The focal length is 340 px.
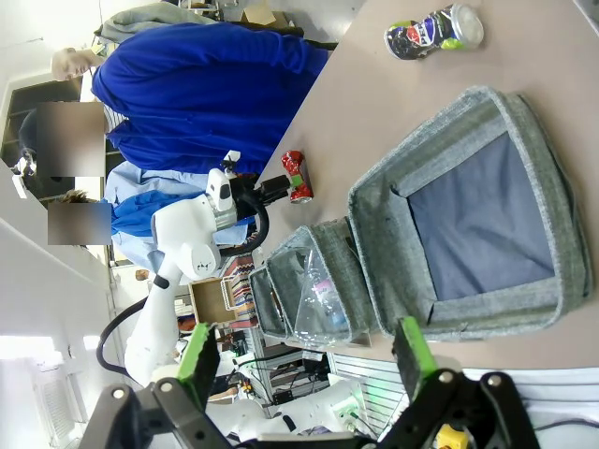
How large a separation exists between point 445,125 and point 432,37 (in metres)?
0.12

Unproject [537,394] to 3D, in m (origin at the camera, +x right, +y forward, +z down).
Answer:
(0.400, 0.416, 0.275)

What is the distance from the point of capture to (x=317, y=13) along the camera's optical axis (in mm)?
1754

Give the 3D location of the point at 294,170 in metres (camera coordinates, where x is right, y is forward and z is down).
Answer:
(-0.012, 0.787, -0.141)

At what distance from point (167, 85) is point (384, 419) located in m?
1.11

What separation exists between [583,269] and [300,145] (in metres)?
0.69

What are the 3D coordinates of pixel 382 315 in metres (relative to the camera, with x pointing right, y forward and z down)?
(0.117, 0.456, 0.120)

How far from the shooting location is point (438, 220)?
16.87 inches

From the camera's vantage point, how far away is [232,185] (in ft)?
2.26

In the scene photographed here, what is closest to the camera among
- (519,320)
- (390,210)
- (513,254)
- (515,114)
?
(515,114)

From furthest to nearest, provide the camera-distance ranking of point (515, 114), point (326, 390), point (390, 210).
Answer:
1. point (326, 390)
2. point (390, 210)
3. point (515, 114)

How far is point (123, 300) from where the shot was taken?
17.079ft

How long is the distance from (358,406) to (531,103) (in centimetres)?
98.1

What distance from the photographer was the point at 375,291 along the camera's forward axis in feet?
1.53

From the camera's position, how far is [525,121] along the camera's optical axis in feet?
0.77

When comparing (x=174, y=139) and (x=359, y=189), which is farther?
(x=174, y=139)

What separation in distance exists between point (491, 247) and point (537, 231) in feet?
0.23

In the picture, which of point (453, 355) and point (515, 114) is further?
point (453, 355)

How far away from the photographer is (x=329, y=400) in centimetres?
97.5

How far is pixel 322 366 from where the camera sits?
2.45 metres

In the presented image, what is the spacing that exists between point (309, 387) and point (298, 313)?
1.79 meters

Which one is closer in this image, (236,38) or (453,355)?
(453,355)

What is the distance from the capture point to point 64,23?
8.029ft
